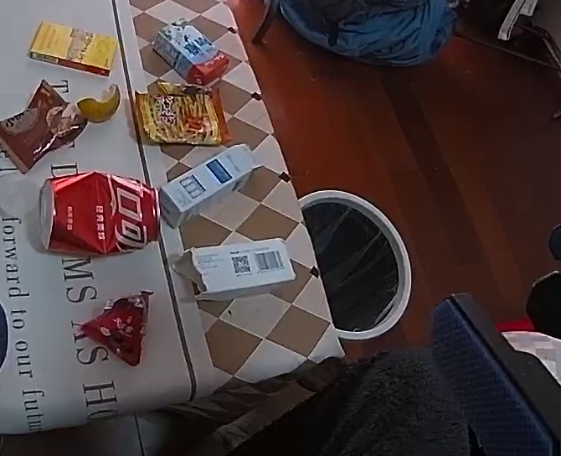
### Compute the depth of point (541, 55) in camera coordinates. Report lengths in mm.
2011 mm.

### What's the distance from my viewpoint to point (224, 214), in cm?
55.3 cm.

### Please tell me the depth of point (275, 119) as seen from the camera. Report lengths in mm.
1242 mm.

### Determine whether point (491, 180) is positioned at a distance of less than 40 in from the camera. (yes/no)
No.

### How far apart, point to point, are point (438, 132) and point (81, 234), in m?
1.278 m.

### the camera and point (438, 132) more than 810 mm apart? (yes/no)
Yes.

